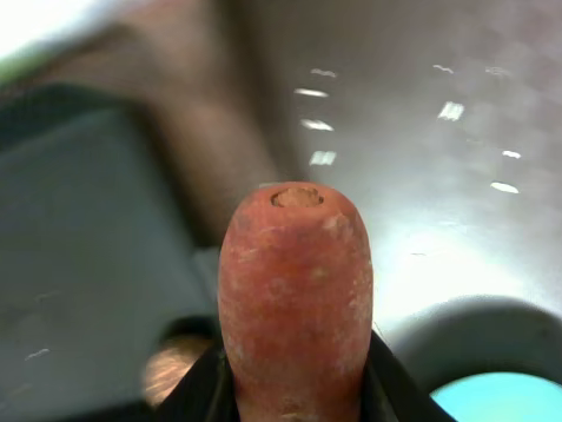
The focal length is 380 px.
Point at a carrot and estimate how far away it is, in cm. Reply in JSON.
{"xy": [295, 275], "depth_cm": 6.3}
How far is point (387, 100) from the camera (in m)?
0.161
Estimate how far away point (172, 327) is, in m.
0.209
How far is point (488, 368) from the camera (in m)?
0.195
